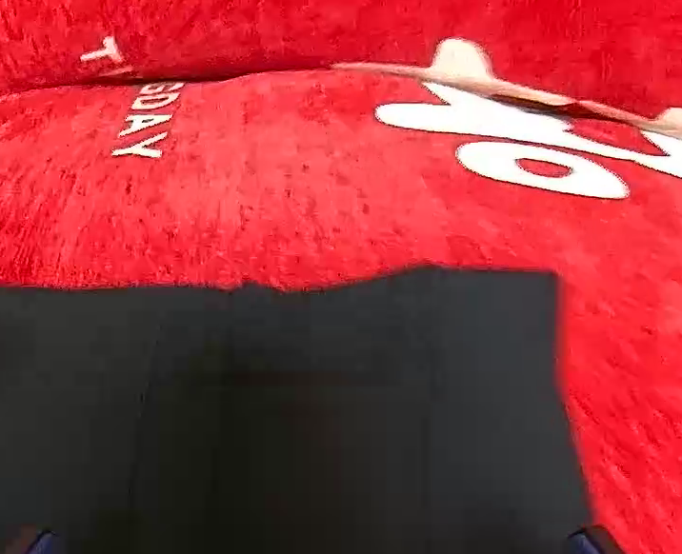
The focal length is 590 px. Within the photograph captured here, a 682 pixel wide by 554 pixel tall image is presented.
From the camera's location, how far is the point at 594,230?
325 mm

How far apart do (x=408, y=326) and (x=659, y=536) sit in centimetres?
14.1

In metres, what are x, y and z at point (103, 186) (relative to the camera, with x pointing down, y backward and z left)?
(-0.057, -0.322, 0.138)

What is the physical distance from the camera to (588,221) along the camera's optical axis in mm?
331

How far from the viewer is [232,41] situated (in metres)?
0.391

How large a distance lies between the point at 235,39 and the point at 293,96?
0.060m

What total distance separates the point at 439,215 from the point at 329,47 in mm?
166

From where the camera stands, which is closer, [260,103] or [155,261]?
[155,261]

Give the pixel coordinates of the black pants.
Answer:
(184, 479)

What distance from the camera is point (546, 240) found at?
311 millimetres

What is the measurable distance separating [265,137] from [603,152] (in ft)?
0.811

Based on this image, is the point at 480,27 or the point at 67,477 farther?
the point at 480,27

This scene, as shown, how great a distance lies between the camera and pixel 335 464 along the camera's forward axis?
0.134 m

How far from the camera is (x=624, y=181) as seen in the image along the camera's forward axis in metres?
0.376

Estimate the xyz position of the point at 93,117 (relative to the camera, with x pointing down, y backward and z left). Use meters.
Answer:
(-0.123, -0.395, 0.179)

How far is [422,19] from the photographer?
37.5 cm

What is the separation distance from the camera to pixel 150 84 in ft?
1.455
